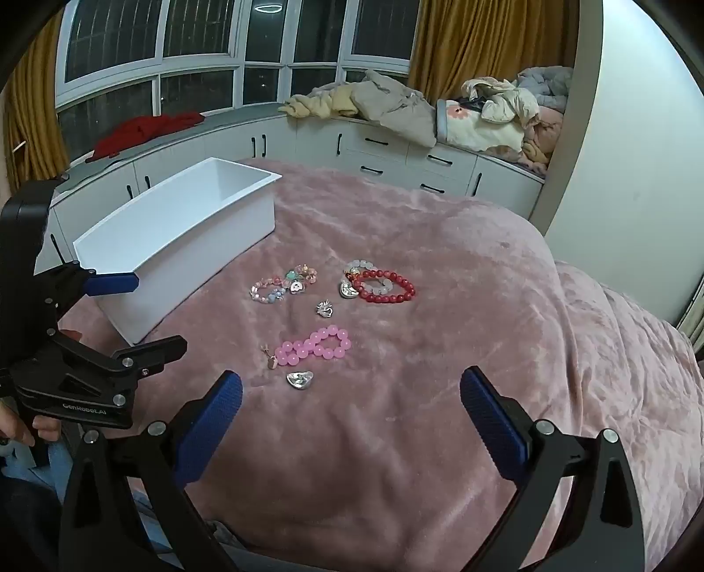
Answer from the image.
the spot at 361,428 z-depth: 211 mm
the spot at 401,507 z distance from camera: 152 mm
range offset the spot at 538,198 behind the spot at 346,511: 888 mm
